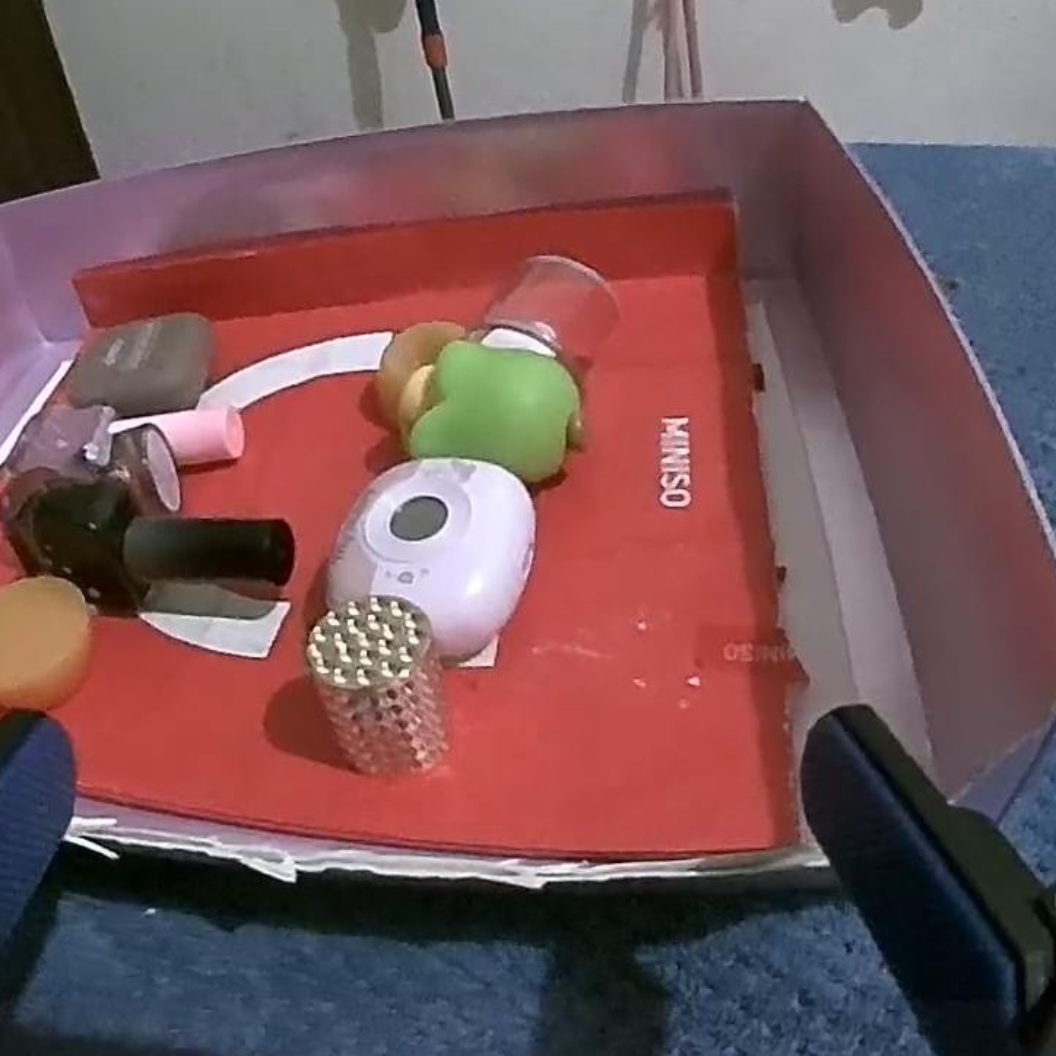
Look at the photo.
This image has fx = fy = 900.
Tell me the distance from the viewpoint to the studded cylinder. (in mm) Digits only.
162
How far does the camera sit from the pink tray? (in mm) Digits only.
125
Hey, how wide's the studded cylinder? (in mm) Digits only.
23
